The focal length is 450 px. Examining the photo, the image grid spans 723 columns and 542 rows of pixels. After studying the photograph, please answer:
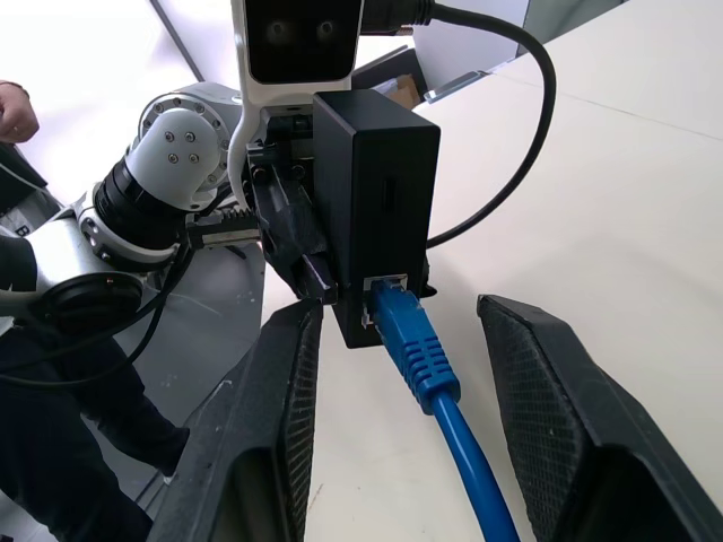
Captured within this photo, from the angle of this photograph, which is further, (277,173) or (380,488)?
(380,488)

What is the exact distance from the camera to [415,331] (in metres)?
0.11

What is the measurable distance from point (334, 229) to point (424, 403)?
55 millimetres

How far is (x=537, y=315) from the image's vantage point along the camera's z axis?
3.17 inches

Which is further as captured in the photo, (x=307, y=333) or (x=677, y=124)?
(x=677, y=124)

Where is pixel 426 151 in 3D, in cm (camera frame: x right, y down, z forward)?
(1.7, -2.9, 10.8)

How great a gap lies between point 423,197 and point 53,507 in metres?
1.05

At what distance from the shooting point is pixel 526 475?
0.244 ft

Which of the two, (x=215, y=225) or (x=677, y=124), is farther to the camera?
(x=677, y=124)

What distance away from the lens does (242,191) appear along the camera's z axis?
0.19 meters

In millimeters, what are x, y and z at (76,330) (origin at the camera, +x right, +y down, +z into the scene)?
(-177, 37, 281)

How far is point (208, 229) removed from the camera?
206mm

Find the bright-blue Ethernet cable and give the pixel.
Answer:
[435,390]

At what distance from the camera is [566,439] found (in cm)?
6.1

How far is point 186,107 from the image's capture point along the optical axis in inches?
9.50

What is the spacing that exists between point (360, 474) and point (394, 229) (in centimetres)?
16.4

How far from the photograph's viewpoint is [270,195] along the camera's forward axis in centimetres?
16.4

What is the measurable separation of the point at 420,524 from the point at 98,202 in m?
0.26
